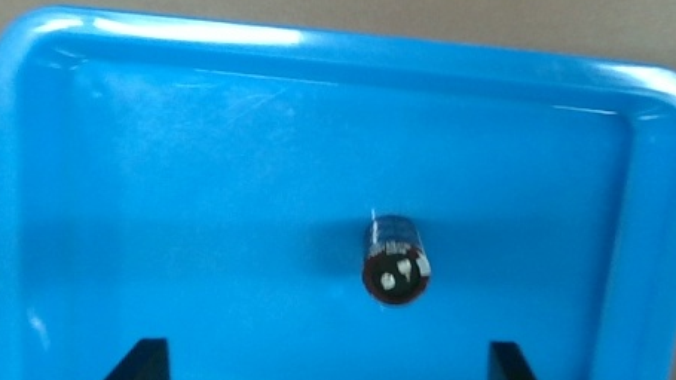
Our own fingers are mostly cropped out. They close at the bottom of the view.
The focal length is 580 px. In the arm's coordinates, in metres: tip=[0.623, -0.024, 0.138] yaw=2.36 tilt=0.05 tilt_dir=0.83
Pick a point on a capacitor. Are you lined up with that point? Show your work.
Capacitor: at (394, 259)
Spot straight below the gripper: (344, 242)
Gap right in the picture ≈ 0.024 m
Gap up in the picture ≈ 0.006 m (measured parallel to the ground, though from here the point appears below the landing spot)
Picture right, in the arm's axes = (cos(yaw), sin(yaw)) = (cos(2.36), sin(2.36)) = (-0.710, 0.704)
Picture up, in the arm's axes = (-sin(yaw), cos(yaw)) = (-0.704, -0.710)
Move = gap right * picture right + gap up * picture up = 0.024 * (-0.710, 0.704) + 0.006 * (-0.704, -0.710) = (-0.021, 0.013) m
Target = tip + move = (0.623, -0.024) + (-0.021, 0.013) = (0.602, -0.011) m
Length of the move = sqrt((-0.021)^2 + 0.013^2) = 0.025 m
Lined up (within 0.02 m)? 0.025 >= 0.02, so no
